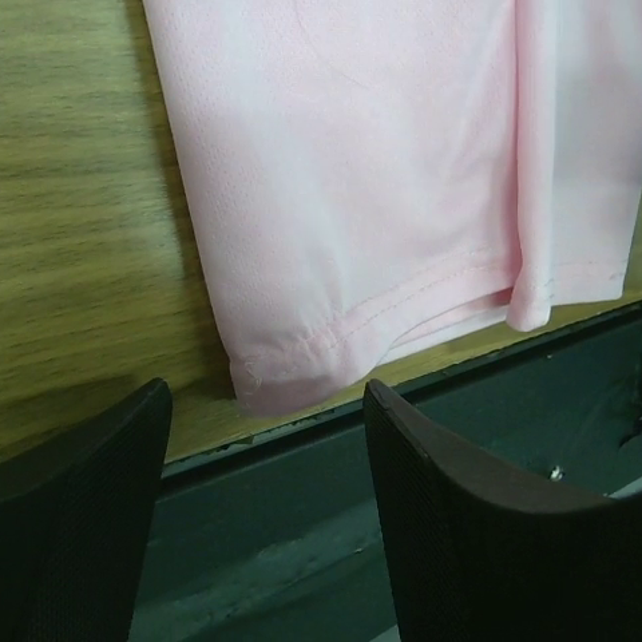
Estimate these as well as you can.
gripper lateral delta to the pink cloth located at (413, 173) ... Right 50 mm
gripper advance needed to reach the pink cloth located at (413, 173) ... 74 mm
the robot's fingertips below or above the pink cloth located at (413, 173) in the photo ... Below
